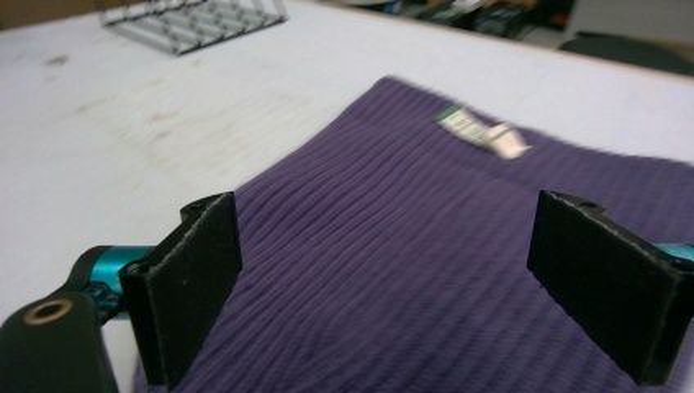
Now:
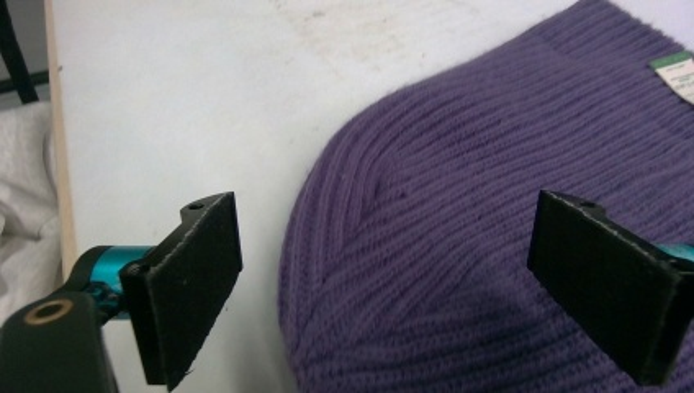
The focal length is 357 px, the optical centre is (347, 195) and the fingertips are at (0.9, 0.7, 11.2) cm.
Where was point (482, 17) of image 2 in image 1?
[311, 106]
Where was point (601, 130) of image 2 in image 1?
[411, 178]
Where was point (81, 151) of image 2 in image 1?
out of view
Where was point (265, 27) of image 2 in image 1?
[110, 158]
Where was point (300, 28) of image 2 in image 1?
[146, 152]
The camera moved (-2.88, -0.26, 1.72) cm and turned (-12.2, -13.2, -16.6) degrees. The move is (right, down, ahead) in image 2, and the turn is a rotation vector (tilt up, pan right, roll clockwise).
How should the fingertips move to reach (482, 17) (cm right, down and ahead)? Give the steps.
In image 1: (311, 106)
Lens distortion: small
With the camera's turn undone = (311, 106) rotated by (12.2, 13.2, 16.6) degrees = (435, 23)
Parallax in x = 435 - 482 = -47 px
Pixels from centre = 435 - 347 = 88 px
Depth = (focal length · move right - pixels from centre · move ahead) / parallax = (357 · (-2.88) - 88 · 1.72) / (-47) = (-1028.16 - 151.36) / (-47) = -1179.52 / (-47) = 25.1 cm
Right of the camera ≈ 9.6 cm
Down from the camera ≈ -12.7 cm
Offset = (right, down, depth) - fingertips = (9.6, -12.7, 25.1) - (0.9, 0.7, 11.2) = (8.7, -13.4, 13.9) cm
Between the fingers? no
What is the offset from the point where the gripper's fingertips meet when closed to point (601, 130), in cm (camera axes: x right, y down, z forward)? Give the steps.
In image 1: (411, 178)
Lens distortion: small
With the camera's turn undone = (411, 178) rotated by (12.2, 13.2, 16.6) degrees = (518, 131)
Parallax in x = 518 - 601 = -83 px
Pixels from centre = 518 - 347 = 171 px
Depth = (focal length · move right - pixels from centre · move ahead) / parallax = (357 · (-2.88) - 171 · 1.72) / (-83) = (-1028.16 - 294.12) / (-83) = -1322.28 / (-83) = 15.9 cm
Right of the camera ≈ 11.5 cm
Down from the camera ≈ -3.0 cm
Offset = (right, down, depth) - fingertips = (11.5, -3.0, 15.9) - (0.9, 0.7, 11.2) = (10.6, -3.7, 4.7) cm
Between the fingers? no
